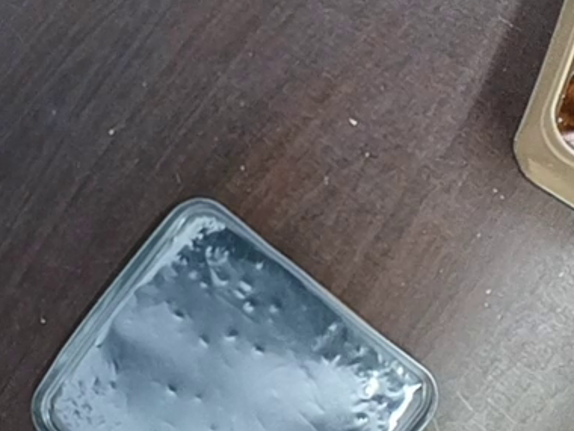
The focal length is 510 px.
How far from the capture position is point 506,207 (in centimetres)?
28.4

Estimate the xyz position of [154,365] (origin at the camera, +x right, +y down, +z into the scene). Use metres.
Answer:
(-0.077, 0.088, 0.283)

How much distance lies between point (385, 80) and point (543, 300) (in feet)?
0.529

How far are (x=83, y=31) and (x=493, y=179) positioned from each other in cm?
29.1

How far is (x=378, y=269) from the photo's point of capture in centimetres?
28.5

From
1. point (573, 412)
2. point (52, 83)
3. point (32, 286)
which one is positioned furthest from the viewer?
point (52, 83)

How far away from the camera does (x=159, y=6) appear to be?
324mm

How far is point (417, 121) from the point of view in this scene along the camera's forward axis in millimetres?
296

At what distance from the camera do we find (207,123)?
0.307m

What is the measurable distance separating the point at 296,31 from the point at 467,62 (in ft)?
0.362

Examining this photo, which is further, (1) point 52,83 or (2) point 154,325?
(1) point 52,83

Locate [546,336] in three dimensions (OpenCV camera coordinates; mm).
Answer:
(154, 69, 270)

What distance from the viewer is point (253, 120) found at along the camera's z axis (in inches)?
12.00

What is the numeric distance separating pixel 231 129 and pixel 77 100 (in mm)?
111

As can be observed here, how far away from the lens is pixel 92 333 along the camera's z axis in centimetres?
28.9

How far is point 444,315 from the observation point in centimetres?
27.7

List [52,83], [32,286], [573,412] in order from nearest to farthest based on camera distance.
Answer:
[573,412], [32,286], [52,83]

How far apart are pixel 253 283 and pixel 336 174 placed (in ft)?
0.259

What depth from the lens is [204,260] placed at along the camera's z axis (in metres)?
0.290

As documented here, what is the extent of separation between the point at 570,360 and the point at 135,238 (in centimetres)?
27.5

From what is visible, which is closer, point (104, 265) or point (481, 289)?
point (481, 289)

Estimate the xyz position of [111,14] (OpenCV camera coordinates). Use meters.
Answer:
(-0.122, -0.144, 0.327)

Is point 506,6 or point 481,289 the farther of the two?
point 506,6
